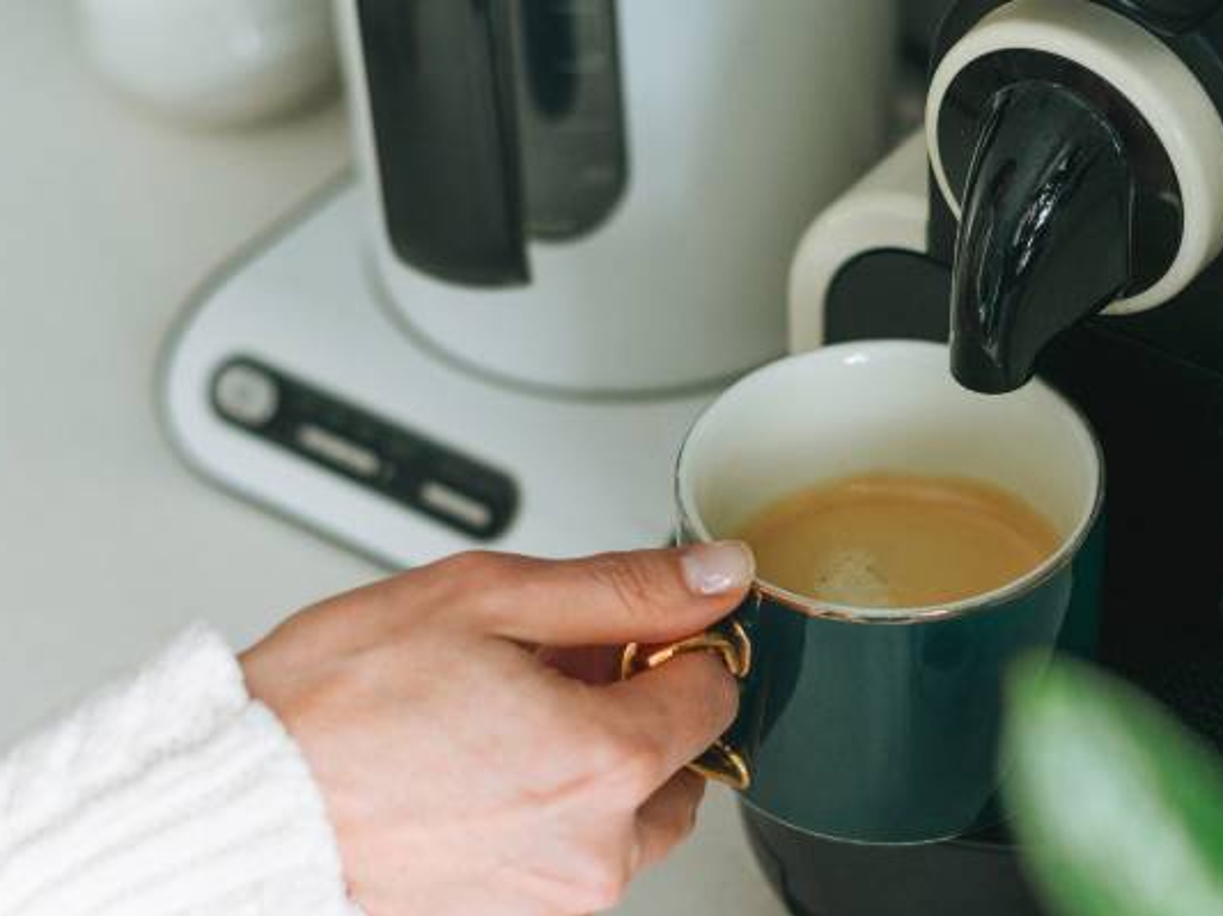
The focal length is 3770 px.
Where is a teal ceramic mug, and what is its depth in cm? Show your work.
Location: (861, 664)
Endpoints: (852, 839), (907, 343)
Size in pixels = sqrt((907 - 852)^2 + (839 - 343)^2) = 499 px
True size: about 10.6 cm
Distance from the camera = focal length * true size / size in pixels = 3770 * 10.6 / 499 = 80.1 cm
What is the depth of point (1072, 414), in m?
0.82
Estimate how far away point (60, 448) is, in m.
1.05
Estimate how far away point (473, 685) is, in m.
0.80
